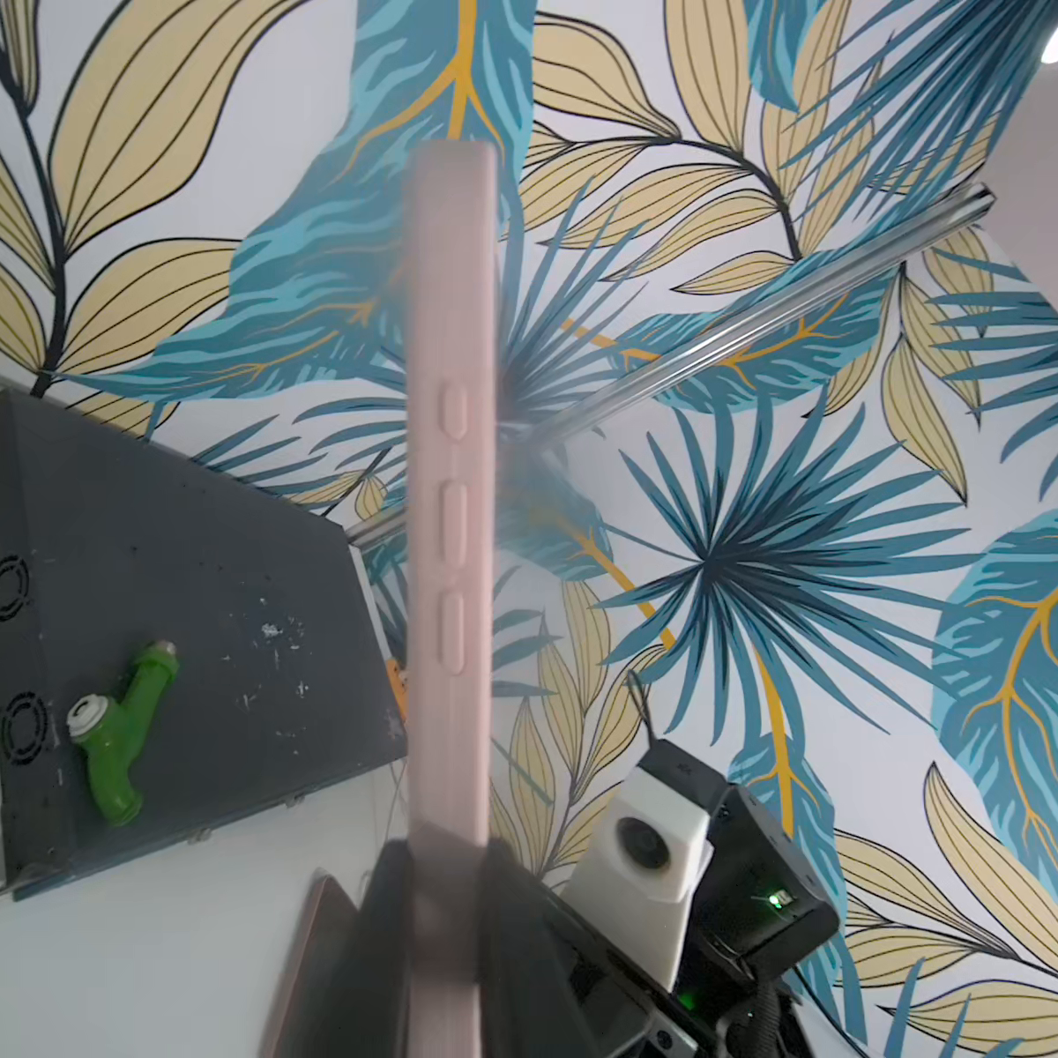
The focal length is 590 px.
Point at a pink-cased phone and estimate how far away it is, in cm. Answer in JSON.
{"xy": [447, 905], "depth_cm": 8.3}
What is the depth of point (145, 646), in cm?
40.4
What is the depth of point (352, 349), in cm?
59.1
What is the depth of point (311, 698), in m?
0.561
